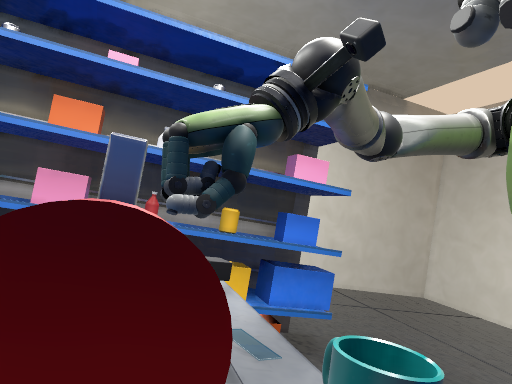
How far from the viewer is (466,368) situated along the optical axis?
3.000 meters

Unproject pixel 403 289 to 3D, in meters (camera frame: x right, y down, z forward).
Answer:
(2.670, 1.765, 6.445)

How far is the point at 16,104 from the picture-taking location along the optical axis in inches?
96.15

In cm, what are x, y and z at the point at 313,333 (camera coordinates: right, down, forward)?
(52.1, 128.3, 322.7)

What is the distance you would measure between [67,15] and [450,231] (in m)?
6.429

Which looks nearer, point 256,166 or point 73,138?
point 73,138

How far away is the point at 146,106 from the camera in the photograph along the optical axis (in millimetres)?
2724

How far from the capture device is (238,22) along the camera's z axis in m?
4.878

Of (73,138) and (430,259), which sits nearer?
(73,138)

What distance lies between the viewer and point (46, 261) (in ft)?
0.392

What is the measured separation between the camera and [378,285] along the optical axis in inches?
246.71

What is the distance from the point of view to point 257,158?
3.018 m

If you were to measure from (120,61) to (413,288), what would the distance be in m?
6.291

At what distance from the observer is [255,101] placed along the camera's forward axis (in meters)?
0.349

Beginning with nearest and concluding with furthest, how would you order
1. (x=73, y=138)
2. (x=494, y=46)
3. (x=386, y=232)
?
(x=73, y=138) → (x=494, y=46) → (x=386, y=232)

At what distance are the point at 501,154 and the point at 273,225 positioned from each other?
2343 mm

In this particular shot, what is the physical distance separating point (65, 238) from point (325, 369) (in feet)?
0.894

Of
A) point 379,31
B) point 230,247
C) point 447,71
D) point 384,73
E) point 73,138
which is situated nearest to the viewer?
point 379,31

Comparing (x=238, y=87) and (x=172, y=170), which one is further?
(x=238, y=87)

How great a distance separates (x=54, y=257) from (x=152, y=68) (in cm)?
288.7

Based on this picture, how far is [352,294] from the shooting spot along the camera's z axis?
5.620 meters

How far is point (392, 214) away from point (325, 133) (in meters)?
4.205

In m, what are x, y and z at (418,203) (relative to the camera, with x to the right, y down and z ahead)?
(2.998, 0.212, 6.568)
